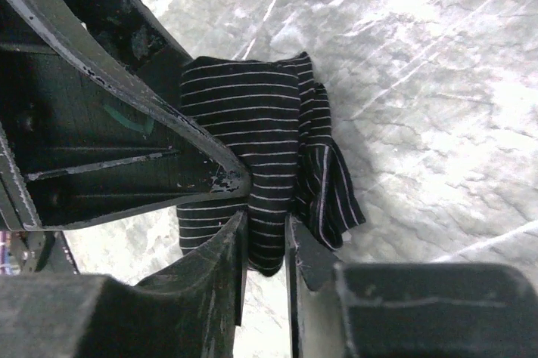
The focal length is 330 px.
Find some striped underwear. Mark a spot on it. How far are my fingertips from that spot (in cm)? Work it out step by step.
Where the fingertips would meet: pixel (269, 221), depth ≈ 14.9 cm
Striped underwear: pixel (256, 102), depth ≈ 13.7 cm
Ahead = object depth - fingertip depth = 13.7 - 14.9 = -1.2 cm
Right of the fingertips ≈ -0.5 cm
Down from the fingertips ≈ -5.1 cm
Straight-line distance = √(ahead² + right² + down²) = √((-1.2)² + (-0.5)² + (-5.1)²) = 5.3 cm
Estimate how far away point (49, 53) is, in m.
0.09
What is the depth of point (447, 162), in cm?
13.0
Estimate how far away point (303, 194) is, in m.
0.15
